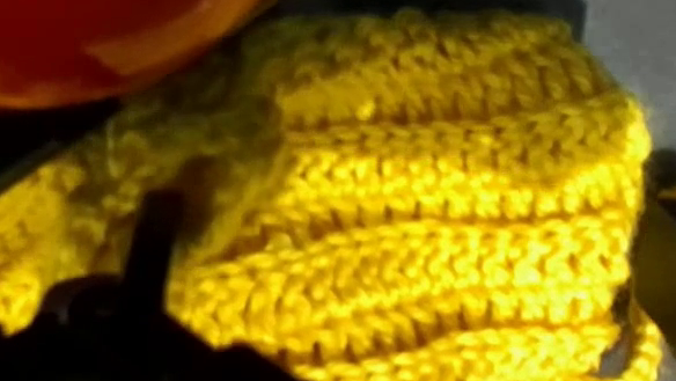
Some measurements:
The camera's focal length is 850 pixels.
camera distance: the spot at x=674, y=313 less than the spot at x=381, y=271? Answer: Yes.
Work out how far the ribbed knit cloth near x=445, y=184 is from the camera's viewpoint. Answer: 0.193 meters.
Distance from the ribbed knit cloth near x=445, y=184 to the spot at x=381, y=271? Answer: 0.024 meters.
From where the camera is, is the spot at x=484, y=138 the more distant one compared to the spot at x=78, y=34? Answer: Yes.
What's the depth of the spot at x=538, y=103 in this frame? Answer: 0.192 meters.
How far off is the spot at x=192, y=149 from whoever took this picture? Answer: 0.176 meters.
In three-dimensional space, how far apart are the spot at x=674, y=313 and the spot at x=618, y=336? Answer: 0.068 meters.
